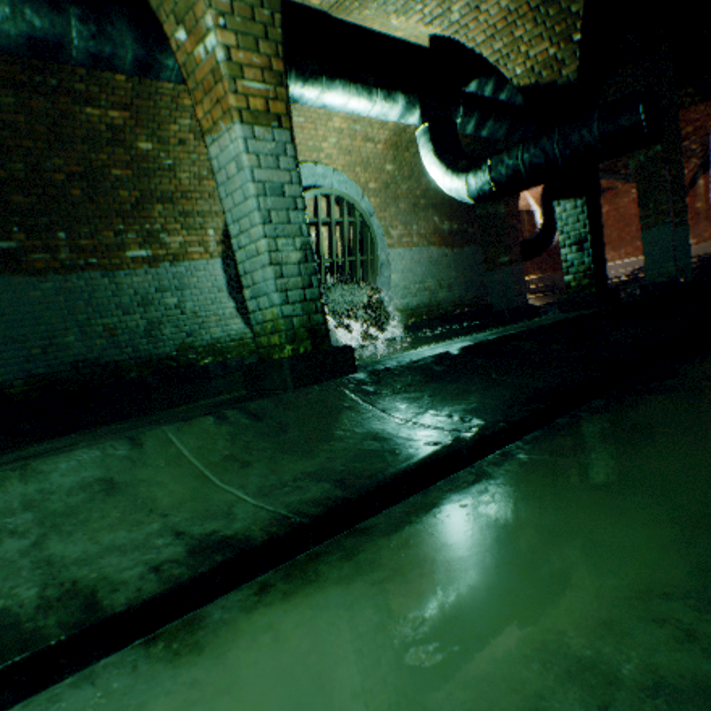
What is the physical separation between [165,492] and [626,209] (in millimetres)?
27474

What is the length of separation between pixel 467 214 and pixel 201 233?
7214 millimetres

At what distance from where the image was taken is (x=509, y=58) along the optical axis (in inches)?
277

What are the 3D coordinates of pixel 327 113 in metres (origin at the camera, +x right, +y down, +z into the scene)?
(-0.46, -4.09, 9.47)

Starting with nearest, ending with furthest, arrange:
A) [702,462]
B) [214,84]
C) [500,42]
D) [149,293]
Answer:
1. [702,462]
2. [214,84]
3. [500,42]
4. [149,293]

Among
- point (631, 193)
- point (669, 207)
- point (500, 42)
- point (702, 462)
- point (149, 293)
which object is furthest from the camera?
point (631, 193)

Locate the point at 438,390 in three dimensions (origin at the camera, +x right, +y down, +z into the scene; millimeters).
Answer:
(628, 277, 3839)

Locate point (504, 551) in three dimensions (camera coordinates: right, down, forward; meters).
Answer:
(0.50, 0.66, 1.65)

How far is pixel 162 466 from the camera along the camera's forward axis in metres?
2.65

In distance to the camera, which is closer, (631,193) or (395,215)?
(395,215)

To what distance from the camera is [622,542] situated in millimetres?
1559

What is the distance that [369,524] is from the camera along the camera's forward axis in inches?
84.3

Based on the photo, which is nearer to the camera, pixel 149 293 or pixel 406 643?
pixel 406 643

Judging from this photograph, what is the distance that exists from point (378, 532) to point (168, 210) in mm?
7621

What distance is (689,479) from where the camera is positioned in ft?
6.37

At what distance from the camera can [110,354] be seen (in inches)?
305

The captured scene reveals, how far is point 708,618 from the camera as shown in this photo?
113 cm

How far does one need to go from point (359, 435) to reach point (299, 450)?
388 mm

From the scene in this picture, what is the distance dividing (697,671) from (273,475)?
1.95 metres

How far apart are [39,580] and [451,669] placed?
151cm

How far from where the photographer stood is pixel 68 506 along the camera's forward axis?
2.30 meters

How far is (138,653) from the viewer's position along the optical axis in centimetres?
149

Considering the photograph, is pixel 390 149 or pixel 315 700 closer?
pixel 315 700
